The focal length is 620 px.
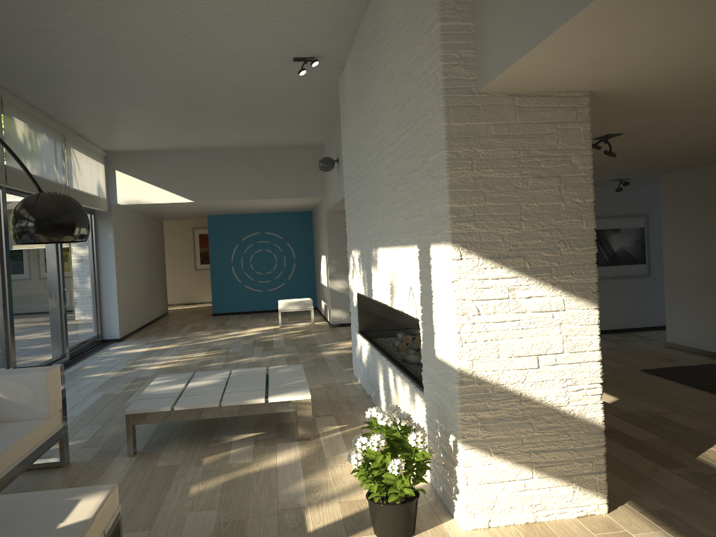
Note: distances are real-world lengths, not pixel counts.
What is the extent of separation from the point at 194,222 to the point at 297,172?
7723 millimetres

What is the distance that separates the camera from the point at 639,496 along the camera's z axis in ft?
10.0

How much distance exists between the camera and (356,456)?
2.68 m

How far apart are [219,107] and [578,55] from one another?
5.72 metres

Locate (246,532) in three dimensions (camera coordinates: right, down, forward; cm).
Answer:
(-52, 126, 287)

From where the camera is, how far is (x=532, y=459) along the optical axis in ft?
9.24

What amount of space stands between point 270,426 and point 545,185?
2.82m

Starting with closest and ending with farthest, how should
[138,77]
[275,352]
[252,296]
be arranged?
[138,77] → [275,352] → [252,296]

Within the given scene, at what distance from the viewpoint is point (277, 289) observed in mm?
13715

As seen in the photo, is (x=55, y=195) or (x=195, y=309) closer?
(x=55, y=195)

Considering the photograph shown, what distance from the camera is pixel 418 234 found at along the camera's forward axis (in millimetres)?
3307

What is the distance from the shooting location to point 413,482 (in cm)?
277

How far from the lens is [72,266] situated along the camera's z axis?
28.7ft

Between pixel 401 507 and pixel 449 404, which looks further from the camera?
pixel 449 404

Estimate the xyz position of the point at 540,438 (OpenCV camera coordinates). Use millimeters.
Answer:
(831, 810, 2819)

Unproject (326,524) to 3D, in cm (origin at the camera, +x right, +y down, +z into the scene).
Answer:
(-15, 124, 292)

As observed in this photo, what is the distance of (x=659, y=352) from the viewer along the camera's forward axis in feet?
22.1

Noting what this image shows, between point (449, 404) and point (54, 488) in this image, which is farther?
point (54, 488)

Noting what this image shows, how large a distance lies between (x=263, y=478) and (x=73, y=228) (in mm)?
1898

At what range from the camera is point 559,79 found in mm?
2606

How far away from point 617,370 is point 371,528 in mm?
3914

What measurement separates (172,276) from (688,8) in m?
16.5

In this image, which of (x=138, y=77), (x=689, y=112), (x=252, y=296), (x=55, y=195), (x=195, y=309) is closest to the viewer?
(x=55, y=195)
